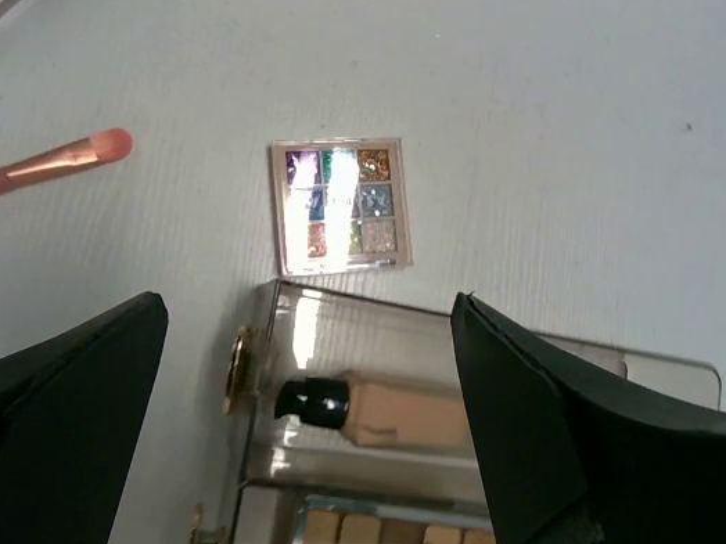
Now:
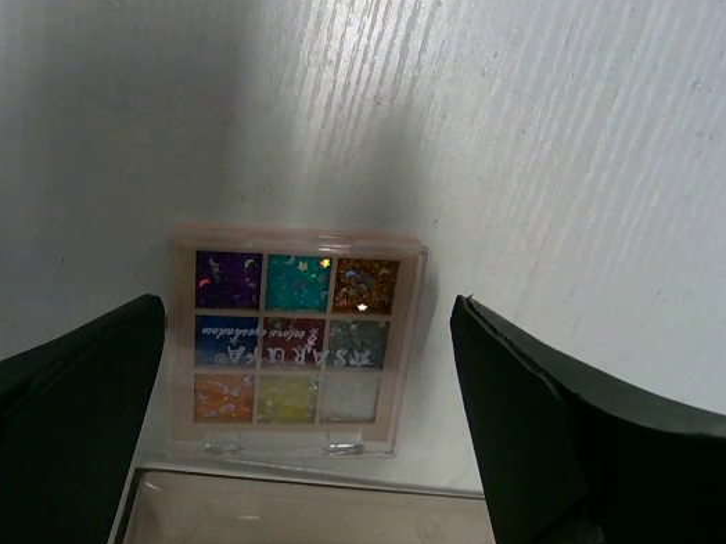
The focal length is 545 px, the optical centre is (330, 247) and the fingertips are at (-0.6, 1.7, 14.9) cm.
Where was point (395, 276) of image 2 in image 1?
[389, 160]
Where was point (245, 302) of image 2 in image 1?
[314, 180]
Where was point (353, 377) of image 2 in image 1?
[379, 221]
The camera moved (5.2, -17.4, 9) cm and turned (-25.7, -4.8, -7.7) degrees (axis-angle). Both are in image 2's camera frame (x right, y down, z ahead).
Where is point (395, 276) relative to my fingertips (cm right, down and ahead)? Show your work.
Same point in image 1: (389, 160)
Lens distortion: small
With the camera's turn undone = (389, 160) rotated by (25.7, 4.8, 7.7) degrees = (486, -119)
Parallax in y = -119 - 276 = -395 px
Pixels from centre = -119 - 247 = -366 px
Depth = (focal length * move down - pixels from centre * move ahead) / parallax = (545 * (-17.4) - (-366) * 9) / (-395) = (-9483 - (-3294)) / (-395) = -6189 / (-395) = 15.7 cm
Right of the camera = (x - centre x) * depth / focal length = (395 - 330) * 15.7 / 545 = 1.9 cm
Down from the camera = (y - centre y) * depth / focal length = (276 - 247) * 15.7 / 545 = 0.8 cm
From the fingertips = (right, down, depth) - fingertips = (1.9, 0.8, 15.7) - (-0.6, 1.7, 14.9) = (2.5, -0.9, 0.8) cm
Would the fingertips close on that exact spot? maybe
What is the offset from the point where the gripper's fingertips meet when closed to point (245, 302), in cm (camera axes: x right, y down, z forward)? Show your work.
Same point in image 1: (314, 180)
Lens distortion: small
With the camera's turn undone = (314, 180) rotated by (25.7, 4.8, 7.7) degrees = (391, -101)
Parallax in y = -101 - 302 = -403 px
Pixels from centre = -101 - 247 = -348 px
Depth = (focal length * move down - pixels from centre * move ahead) / parallax = (545 * (-17.4) - (-348) * 9) / (-403) = (-9483 - (-3132)) / (-403) = -6351 / (-403) = 15.8 cm
Right of the camera = (x - centre x) * depth / focal length = (245 - 330) * 15.8 / 545 = -2.5 cm
Down from the camera = (y - centre y) * depth / focal length = (302 - 247) * 15.8 / 545 = 1.6 cm
From the fingertips = (right, down, depth) - fingertips = (-2.5, 1.6, 15.8) - (-0.6, 1.7, 14.9) = (-1.9, -0.1, 0.9) cm
Would the fingertips close on that exact spot? maybe
